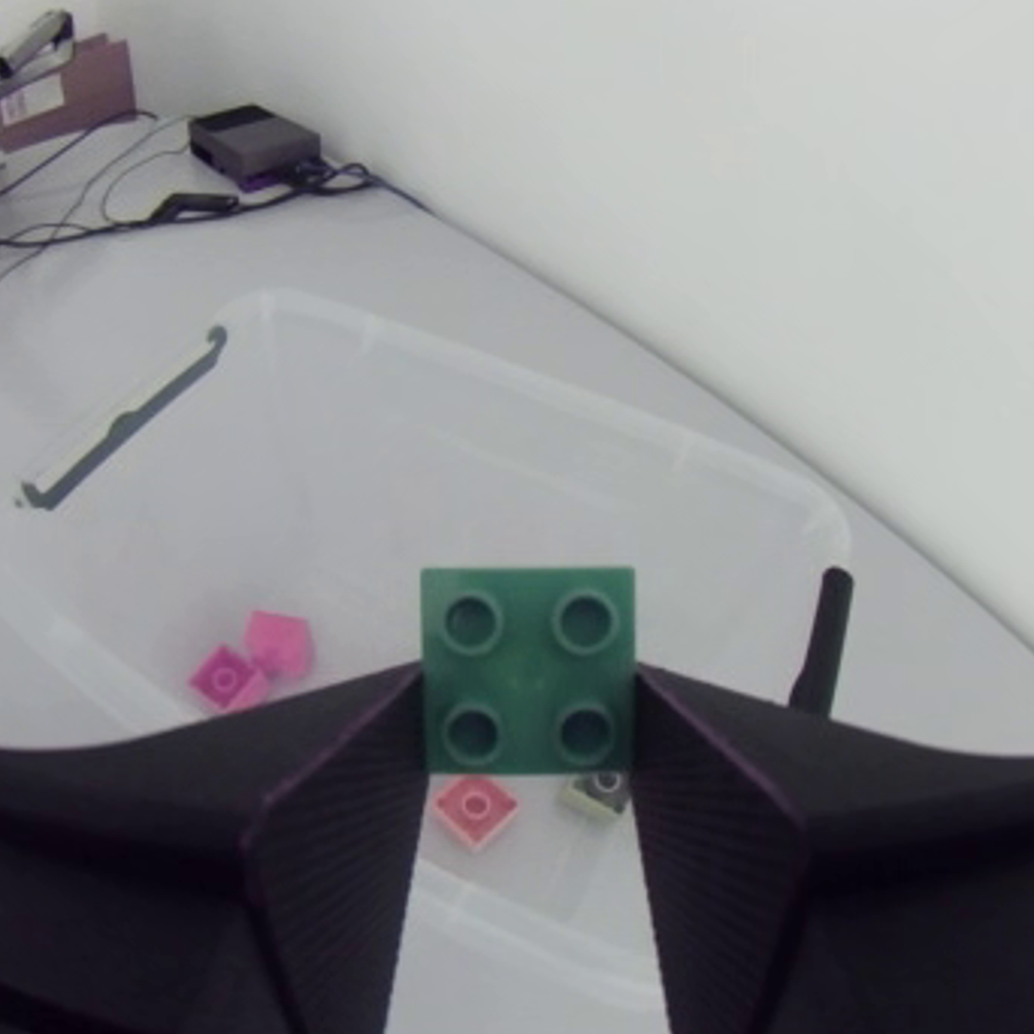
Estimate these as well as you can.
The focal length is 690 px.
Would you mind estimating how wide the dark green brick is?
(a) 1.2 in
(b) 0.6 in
(a)
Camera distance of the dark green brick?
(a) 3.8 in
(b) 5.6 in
(a)
